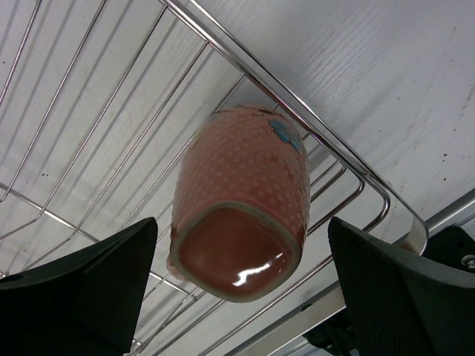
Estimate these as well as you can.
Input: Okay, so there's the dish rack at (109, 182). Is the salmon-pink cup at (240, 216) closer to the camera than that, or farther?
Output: closer
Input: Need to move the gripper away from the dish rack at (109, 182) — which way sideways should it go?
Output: right
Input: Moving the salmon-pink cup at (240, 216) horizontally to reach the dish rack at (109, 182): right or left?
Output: left
